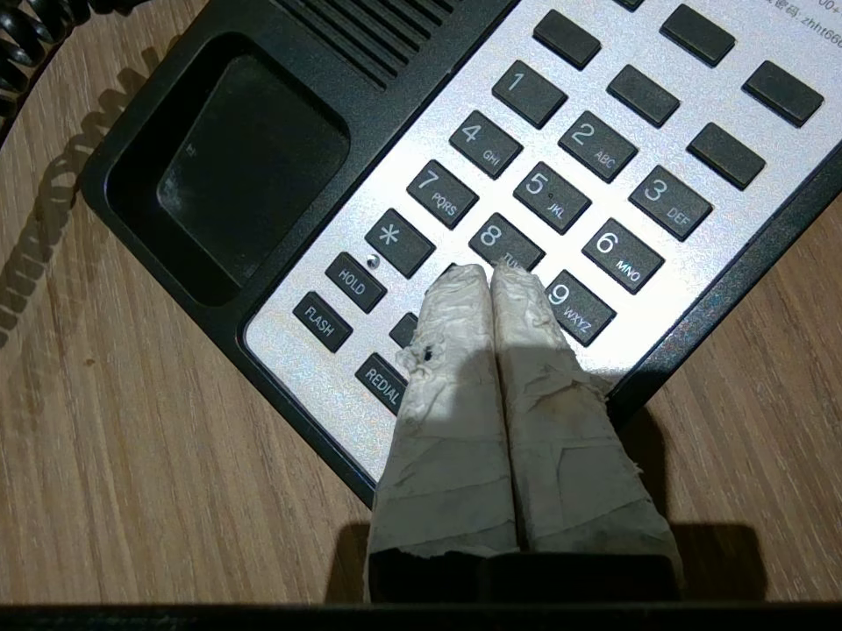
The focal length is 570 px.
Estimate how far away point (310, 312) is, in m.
0.140
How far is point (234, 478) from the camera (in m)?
0.167
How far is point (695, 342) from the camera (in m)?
0.120
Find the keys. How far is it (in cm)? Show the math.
Pixel: (551, 197)
Endpoints: (526, 176), (577, 218)
Span in pixels = sqrt((577 - 526)**2 + (218 - 176)**2) = 66 px
True span ~ 1.5 cm
Depth = focal length * true span / span in pixels = 570 * 1.5 / 66 = 13.0 cm
